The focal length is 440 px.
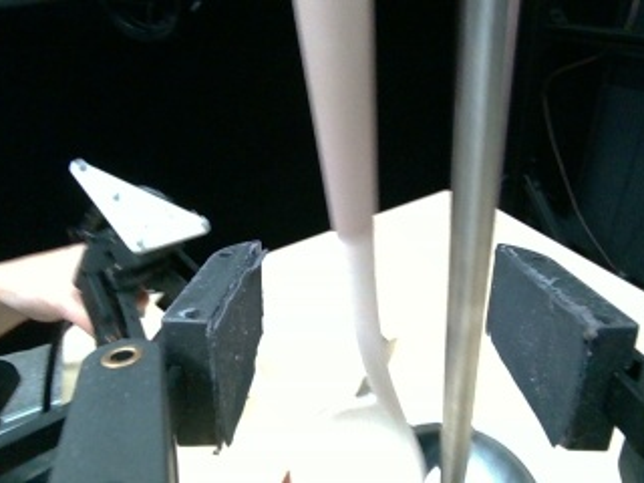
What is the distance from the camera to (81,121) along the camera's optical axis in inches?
39.66

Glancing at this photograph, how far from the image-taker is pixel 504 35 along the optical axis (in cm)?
13.7

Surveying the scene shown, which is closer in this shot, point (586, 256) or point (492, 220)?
point (492, 220)

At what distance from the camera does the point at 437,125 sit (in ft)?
4.684

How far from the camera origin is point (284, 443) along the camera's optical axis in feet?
1.232

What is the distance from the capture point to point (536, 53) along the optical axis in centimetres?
123.7

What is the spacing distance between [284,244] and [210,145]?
38.6cm

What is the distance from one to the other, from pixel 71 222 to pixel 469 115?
1185 mm

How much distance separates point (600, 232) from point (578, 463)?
1.265 m

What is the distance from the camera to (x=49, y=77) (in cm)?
93.7

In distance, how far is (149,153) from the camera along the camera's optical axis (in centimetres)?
110.0

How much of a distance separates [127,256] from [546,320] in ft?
1.004

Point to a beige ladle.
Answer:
(341,121)

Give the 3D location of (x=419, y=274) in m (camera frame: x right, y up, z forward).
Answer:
(0.121, -0.041, 0.540)

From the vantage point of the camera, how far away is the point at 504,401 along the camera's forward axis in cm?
38.2

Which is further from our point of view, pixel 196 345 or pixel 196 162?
pixel 196 162

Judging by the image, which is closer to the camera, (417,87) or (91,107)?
(91,107)

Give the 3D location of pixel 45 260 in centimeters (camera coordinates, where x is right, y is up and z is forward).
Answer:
(-23.1, -1.6, 37.0)
